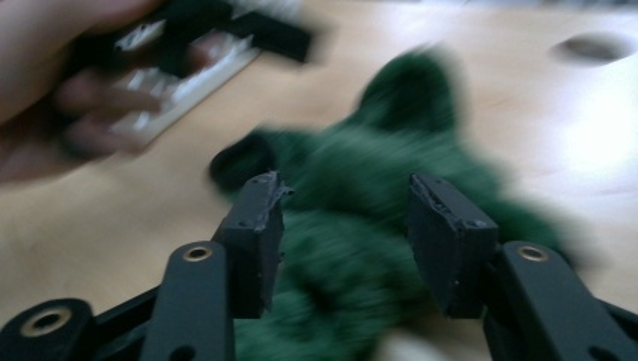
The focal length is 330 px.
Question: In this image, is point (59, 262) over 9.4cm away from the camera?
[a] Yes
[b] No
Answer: a

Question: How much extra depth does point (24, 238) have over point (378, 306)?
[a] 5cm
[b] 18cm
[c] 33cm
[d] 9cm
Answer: d

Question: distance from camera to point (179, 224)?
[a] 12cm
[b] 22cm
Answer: b

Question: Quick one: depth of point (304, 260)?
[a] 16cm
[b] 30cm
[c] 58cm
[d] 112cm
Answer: a

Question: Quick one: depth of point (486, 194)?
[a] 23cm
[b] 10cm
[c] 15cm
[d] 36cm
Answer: c

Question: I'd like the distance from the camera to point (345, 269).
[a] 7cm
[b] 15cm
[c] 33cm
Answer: b

